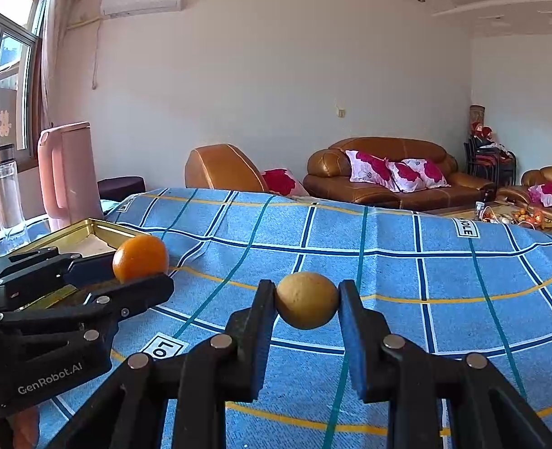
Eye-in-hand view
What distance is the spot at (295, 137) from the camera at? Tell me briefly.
Its depth is about 2.71 m.
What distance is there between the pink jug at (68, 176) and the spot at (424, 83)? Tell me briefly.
I'd say 3.86 m.
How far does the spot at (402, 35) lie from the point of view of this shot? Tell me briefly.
2.65 m or so.
